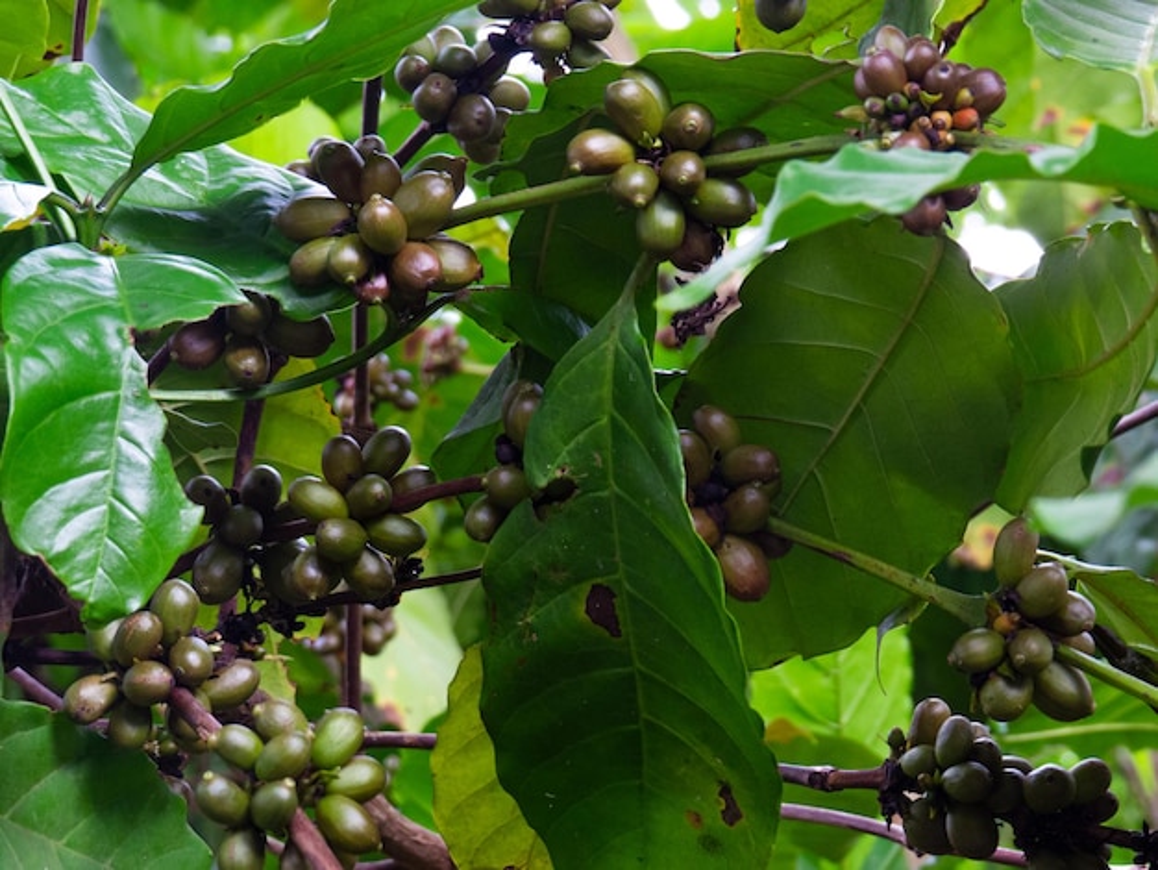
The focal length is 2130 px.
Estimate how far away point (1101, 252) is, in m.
0.48
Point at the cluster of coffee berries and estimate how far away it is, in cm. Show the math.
Position in the image: (1027, 635)
Edges: (1023, 519), (1027, 708)
Size in the image = sqrt((1027 - 1023)^2 + (708 - 519)^2) = 189 px
Real size: about 3.9 cm
Depth = focal length * real size / size in the image = 2130 * 3.9 / 189 = 44.0 cm
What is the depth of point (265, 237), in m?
0.47
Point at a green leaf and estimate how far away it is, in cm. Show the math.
Position in the image: (862, 417)
Edges: (825, 650), (888, 221)
Size in the image = sqrt((888 - 825)^2 + (650 - 221)^2) = 434 px
Real size: about 9.9 cm
Depth = focal length * real size / size in the image = 2130 * 9.9 / 434 = 48.6 cm
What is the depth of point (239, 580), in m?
0.46
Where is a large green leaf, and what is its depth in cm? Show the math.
Position in the image: (616, 639)
Edges: (578, 345), (650, 861)
Size in the image = sqrt((650 - 578)^2 + (861 - 345)^2) = 521 px
Real size: about 10.9 cm
Depth = focal length * real size / size in the image = 2130 * 10.9 / 521 = 44.6 cm
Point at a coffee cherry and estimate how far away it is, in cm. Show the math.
Position in the image: (311, 217)
Edges: (274, 224), (352, 213)
Size in the image = sqrt((352 - 274)^2 + (224 - 213)^2) = 79 px
Real size: about 1.7 cm
Depth = focal length * real size / size in the image = 2130 * 1.7 / 79 = 45.8 cm
